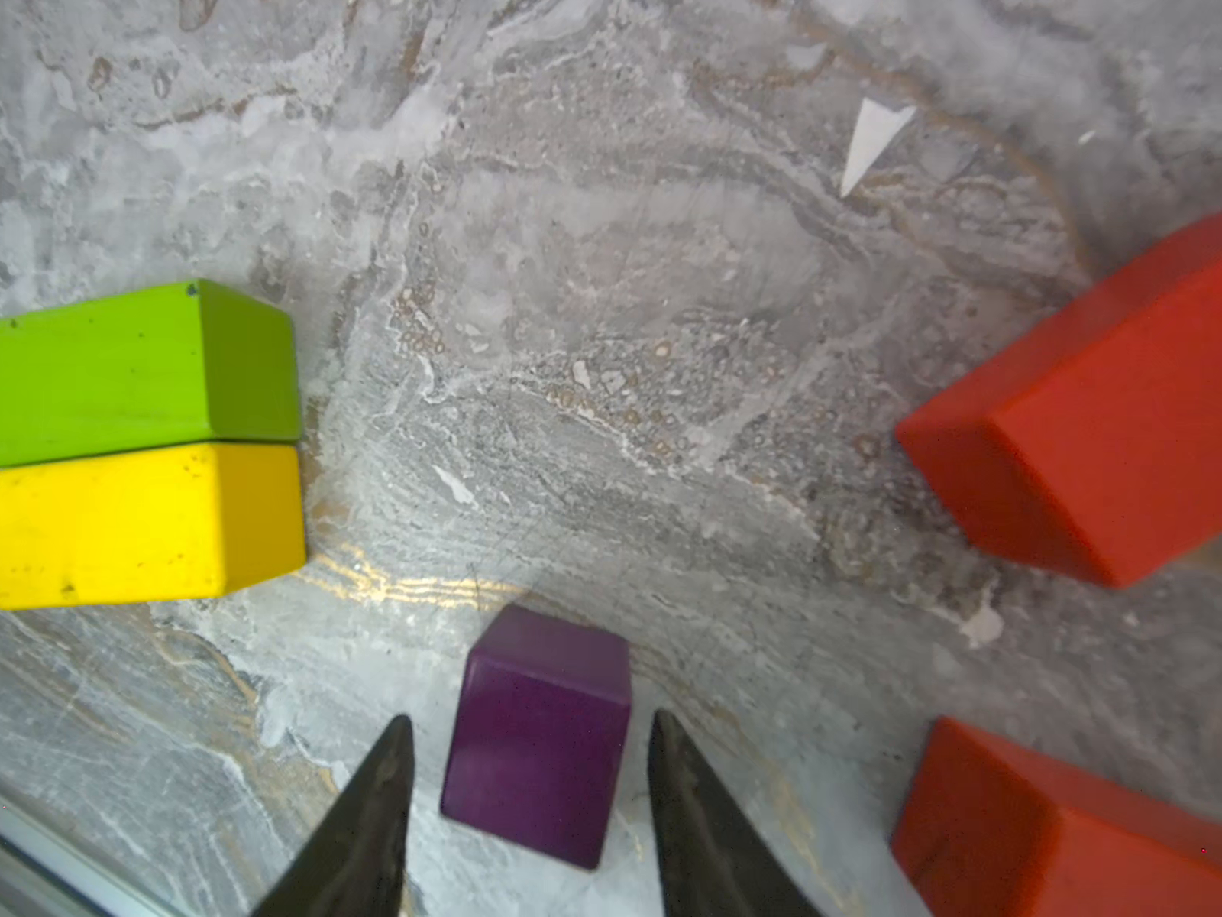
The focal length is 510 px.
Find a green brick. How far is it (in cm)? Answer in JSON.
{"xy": [165, 364], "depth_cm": 10.1}
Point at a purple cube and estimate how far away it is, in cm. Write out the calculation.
Location: (547, 676)
Endpoints: (457, 717), (622, 751)
Size in pixels = √((622 - 457)² + (751 - 717)²) = 168 px
Physical size ≈ 2.8 cm
Distance from the camera = focal length × physical size / size in pixels = 510 × 2.8 / 168 = 8.5 cm
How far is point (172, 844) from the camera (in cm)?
13.3
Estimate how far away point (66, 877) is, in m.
0.154
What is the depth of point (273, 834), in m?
0.128
